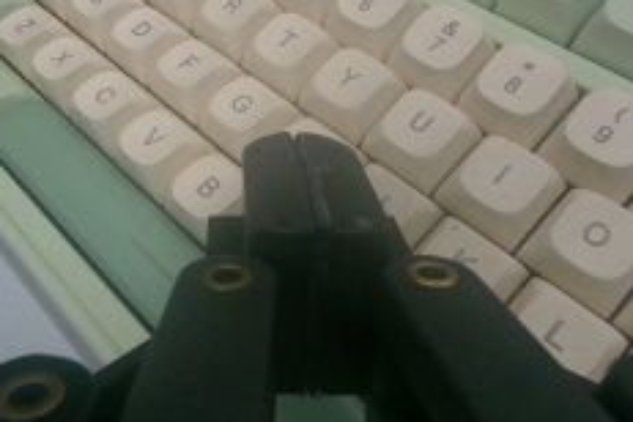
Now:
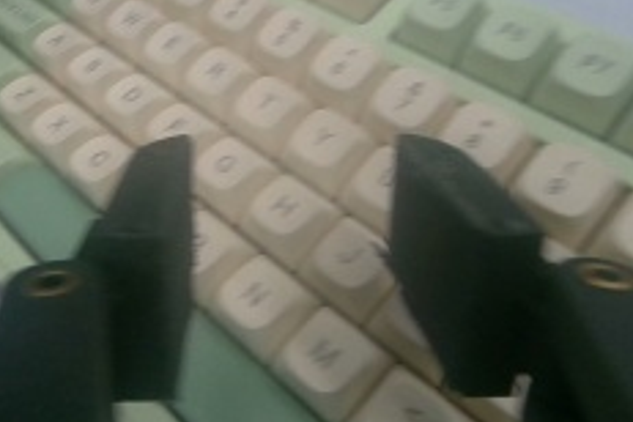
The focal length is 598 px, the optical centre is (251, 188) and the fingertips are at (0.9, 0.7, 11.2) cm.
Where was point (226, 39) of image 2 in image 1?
out of view
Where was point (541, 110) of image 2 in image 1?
[585, 56]
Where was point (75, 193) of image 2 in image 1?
[78, 130]
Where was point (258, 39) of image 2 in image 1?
out of view
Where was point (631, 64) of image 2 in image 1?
out of view
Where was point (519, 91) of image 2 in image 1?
[563, 34]
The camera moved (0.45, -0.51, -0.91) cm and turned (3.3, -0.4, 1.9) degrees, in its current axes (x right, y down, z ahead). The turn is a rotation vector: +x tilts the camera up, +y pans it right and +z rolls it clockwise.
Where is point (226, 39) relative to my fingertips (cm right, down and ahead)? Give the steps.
In image 1: out of view, so can't triangulate
Estimated depth ~ 16.5 cm
Right of the camera = (x - centre x) * depth / focal length = (226 - 251) * 16.5 / 598 = -0.7 cm
Down from the camera = (y - centre y) * depth / focal length = (39 - 188) * 16.5 / 598 = -4.1 cm
Offset = (right, down, depth) - fingertips = (-0.7, -4.1, 16.5) - (0.9, 0.7, 11.2) = (-1.6, -4.8, 5.3) cm
Would closing now pinch that exact spot? no
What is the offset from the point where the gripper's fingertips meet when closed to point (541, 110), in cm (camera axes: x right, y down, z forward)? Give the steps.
In image 1: (585, 56)
Lens distortion: small
With the camera's turn undone = (585, 56) rotated by (-3.3, 0.4, -1.9) degrees = (583, 80)
Disparity in x = 583 - 541 = 42 px
Pixels from centre = 583 - 251 = 332 px
Depth = (focal length * move right - pixels from centre * move ahead) / disparity = (598 * 0.45 - 332 * (-0.91)) / 42 = (269.1 - (-302.12)) / 42 = 571.22 / 42 = 13.6 cm
Right of the camera = (x - centre x) * depth / focal length = (541 - 251) * 13.6 / 598 = 6.6 cm
Down from the camera = (y - centre y) * depth / focal length = (110 - 188) * 13.6 / 598 = -1.8 cm
Offset = (right, down, depth) - fingertips = (6.6, -1.8, 13.6) - (0.9, 0.7, 11.2) = (5.7, -2.5, 2.4) cm
Would closing now pinch that exact spot? no
